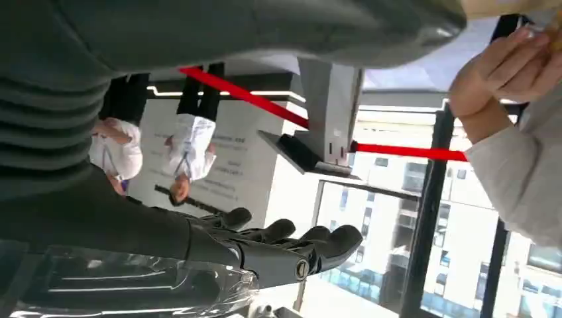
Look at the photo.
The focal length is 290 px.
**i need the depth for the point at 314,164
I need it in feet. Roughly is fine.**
approximately 4 ft

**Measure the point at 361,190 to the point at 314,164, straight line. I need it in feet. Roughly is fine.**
approximately 9 ft

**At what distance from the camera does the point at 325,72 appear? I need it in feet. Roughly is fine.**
approximately 4 ft

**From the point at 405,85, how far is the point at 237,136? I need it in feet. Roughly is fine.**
approximately 6 ft

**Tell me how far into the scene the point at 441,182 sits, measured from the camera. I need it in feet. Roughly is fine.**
approximately 9 ft

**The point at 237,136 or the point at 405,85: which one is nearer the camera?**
the point at 405,85

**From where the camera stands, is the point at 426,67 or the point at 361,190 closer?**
the point at 426,67

